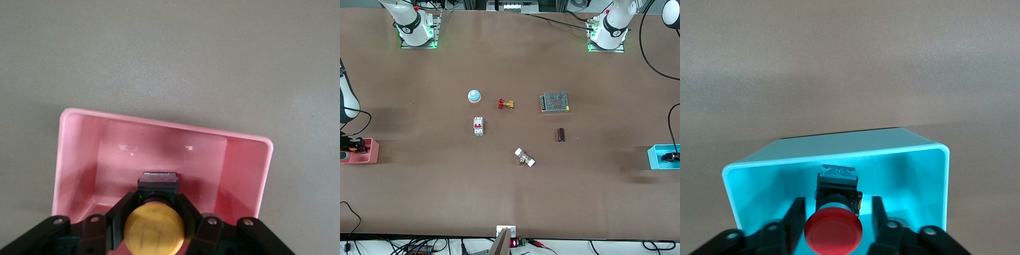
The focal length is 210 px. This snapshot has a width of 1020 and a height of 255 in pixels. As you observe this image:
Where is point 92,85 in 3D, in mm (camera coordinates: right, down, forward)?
(-76, -41, 198)

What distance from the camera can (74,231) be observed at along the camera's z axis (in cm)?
10.6

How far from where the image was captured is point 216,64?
0.203 meters

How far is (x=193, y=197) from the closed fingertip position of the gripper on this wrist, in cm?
6.4

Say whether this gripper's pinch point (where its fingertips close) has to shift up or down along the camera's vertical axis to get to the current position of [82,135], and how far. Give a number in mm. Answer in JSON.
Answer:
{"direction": "up", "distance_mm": 54}

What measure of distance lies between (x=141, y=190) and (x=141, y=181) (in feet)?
0.049

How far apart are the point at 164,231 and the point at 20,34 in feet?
0.698

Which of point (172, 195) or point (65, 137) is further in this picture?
point (172, 195)

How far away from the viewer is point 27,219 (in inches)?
8.23

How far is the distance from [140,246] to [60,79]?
164mm

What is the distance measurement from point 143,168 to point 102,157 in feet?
0.138

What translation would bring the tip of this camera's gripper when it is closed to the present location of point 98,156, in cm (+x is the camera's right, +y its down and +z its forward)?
(-6.1, -3.2, 4.1)

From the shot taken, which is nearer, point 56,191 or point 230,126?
point 56,191

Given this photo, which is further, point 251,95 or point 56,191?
point 251,95

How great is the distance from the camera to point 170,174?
205 millimetres

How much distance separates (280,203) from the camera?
22.5cm

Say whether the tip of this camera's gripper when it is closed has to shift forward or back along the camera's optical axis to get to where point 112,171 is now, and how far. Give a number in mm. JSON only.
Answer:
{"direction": "forward", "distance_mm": 44}

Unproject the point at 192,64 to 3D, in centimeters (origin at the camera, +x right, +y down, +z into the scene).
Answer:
(2.1, -6.2, 20.1)

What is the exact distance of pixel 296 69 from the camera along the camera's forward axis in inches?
8.19

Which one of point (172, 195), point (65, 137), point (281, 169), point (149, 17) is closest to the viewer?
point (65, 137)

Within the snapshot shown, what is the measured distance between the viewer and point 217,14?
19.7 cm

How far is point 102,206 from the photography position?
0.208m

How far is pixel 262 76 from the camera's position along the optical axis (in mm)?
207

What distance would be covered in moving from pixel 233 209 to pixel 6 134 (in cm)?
22.6

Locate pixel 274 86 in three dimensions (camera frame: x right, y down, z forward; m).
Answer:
(0.105, -0.042, 0.209)

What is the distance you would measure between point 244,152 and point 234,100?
60 millimetres

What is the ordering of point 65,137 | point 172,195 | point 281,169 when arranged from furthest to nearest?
1. point 281,169
2. point 172,195
3. point 65,137
